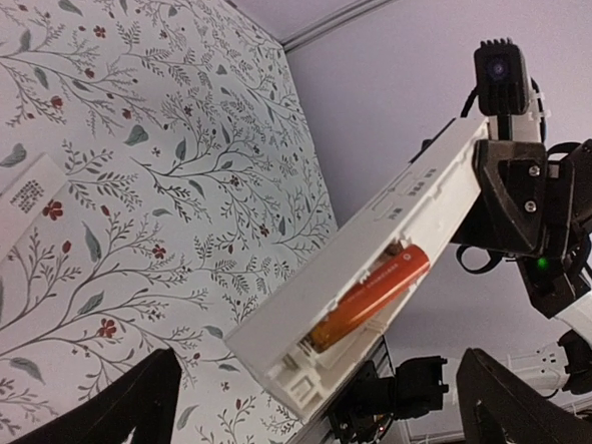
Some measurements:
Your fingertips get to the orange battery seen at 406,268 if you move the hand 2.6 centimetres to the right, 2.7 centimetres up and 1.7 centimetres forward.
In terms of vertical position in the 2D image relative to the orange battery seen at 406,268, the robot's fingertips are further down.
